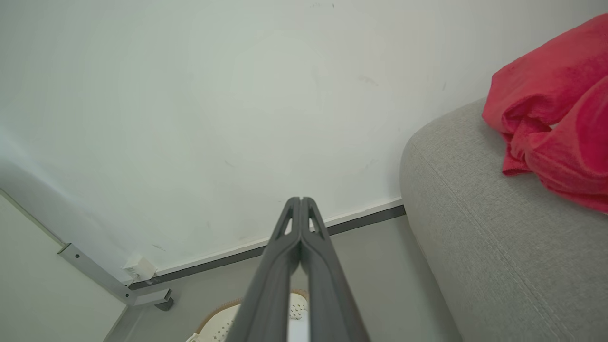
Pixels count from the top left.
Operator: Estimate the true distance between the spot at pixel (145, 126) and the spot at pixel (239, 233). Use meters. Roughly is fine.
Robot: 0.44
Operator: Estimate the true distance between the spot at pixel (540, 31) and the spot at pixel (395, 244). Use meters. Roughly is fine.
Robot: 0.59
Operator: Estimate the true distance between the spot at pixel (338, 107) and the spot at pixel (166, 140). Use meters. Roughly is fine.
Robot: 0.49
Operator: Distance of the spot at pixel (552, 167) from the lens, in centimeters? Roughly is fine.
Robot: 18
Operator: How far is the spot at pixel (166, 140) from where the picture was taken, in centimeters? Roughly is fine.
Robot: 65
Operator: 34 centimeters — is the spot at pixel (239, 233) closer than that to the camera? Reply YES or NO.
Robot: NO.
